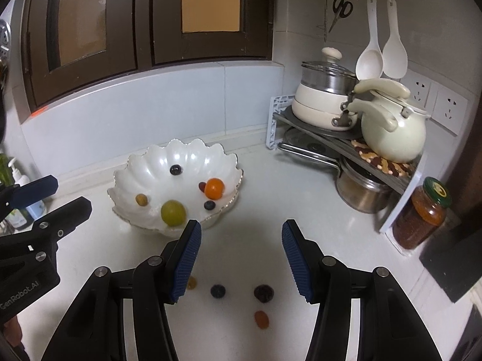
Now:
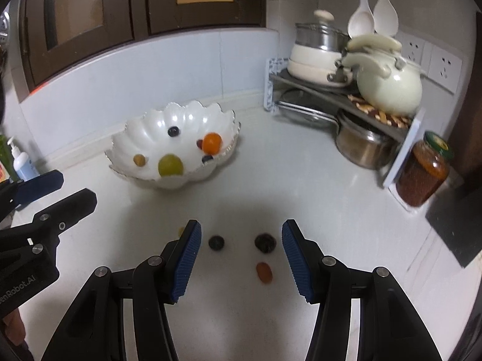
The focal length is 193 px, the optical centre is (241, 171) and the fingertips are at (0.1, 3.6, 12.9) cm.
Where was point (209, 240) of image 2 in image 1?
[211, 288]
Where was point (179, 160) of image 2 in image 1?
[181, 206]
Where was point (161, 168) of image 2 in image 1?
[164, 214]
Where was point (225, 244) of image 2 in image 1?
[226, 293]
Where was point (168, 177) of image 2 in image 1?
[172, 230]
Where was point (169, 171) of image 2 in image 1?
[172, 219]
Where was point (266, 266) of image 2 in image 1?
[264, 314]
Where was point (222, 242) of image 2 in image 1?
[223, 291]
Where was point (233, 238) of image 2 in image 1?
[234, 288]
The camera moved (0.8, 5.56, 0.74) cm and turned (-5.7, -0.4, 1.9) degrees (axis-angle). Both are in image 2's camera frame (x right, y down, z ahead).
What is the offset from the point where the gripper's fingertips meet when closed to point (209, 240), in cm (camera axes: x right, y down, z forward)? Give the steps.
In image 1: (211, 288)
Lens distortion: too large to triangulate
Depth by eye ~ 25.8 cm
Right of the camera ~ -4.5 cm
Down from the camera ~ 9.7 cm
From the fingertips = (right, down, depth) - fingertips = (-4.5, 9.7, 25.8) - (0.1, 3.6, 12.9) = (-4.6, 6.1, 12.9) cm
Between the fingers? no
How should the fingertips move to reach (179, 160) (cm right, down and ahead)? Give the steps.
In image 1: (181, 206)
Lens distortion: too large to triangulate
Depth by eye ~ 33.5 cm
Right of the camera ~ -11.3 cm
Down from the camera ~ -2.1 cm
From the fingertips = (right, down, depth) - fingertips = (-11.3, -2.1, 33.5) - (0.1, 3.6, 12.9) = (-11.4, -5.7, 20.6) cm
Between the fingers? no
